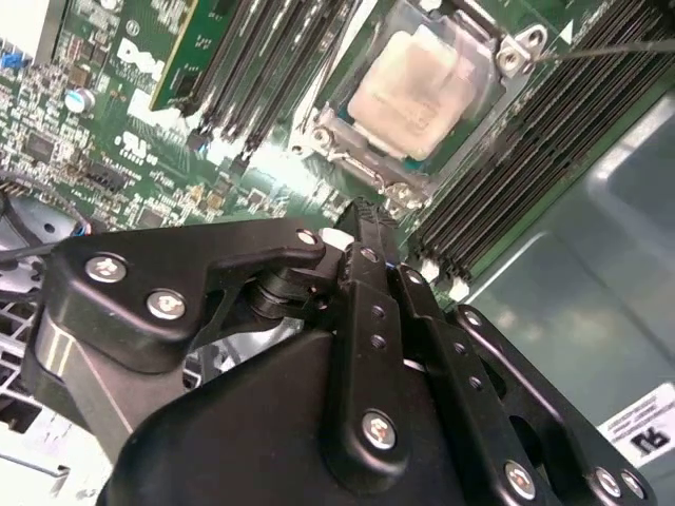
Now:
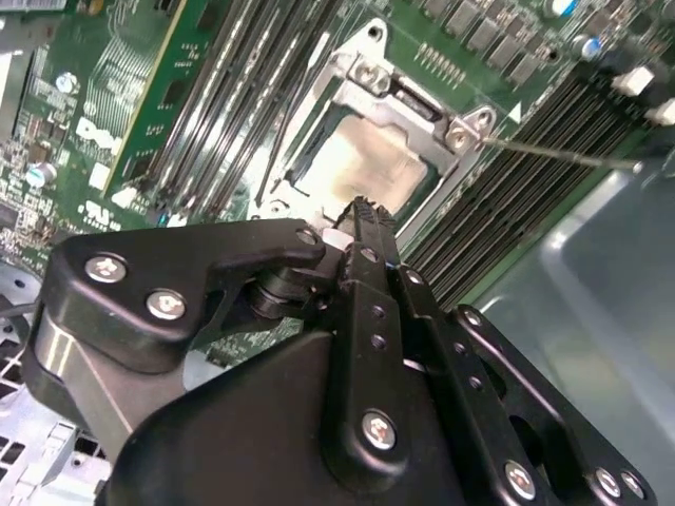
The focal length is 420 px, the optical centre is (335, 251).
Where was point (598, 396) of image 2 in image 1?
[664, 306]
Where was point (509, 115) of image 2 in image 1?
[561, 35]
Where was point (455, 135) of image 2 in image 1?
[505, 55]
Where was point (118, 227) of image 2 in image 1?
[155, 160]
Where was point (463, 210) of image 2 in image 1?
[508, 140]
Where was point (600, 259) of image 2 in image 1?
[654, 182]
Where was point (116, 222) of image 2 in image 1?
[153, 155]
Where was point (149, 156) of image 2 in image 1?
[195, 73]
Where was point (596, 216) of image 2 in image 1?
[645, 144]
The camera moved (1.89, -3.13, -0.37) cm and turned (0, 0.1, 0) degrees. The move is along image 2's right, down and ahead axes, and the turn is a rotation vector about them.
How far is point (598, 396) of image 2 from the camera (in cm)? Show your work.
Match in image 1: (664, 306)
Lens distortion: small
Corrected for the turn = (664, 306) rotated by (0, -0.1, 0) degrees = (663, 306)
Parallax in y = 306 − 396 = -90 px
Pixels from centre = 306 − 251 = 55 px
Depth = (focal length × move down − pixels from centre × move ahead) / parallax = (420 × (-3.13) − 55 × (-0.37)) / (-90) = (-1314.6 − (-20.35)) / (-90) = -1294.25 / (-90) = 14.4 cm
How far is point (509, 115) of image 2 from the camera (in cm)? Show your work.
Match in image 1: (561, 35)
Lens distortion: small
Corrected for the turn = (561, 35) rotated by (0, -0.1, 0) degrees = (560, 35)
Parallax in y = 35 − 115 = -80 px
Pixels from centre = 35 − 251 = -216 px
Depth = (focal length × move down − pixels from centre × move ahead) / parallax = (420 × (-3.13) − (-216) × (-0.37)) / (-80) = (-1314.6 − 79.92) / (-80) = -1394.52 / (-80) = 17.4 cm
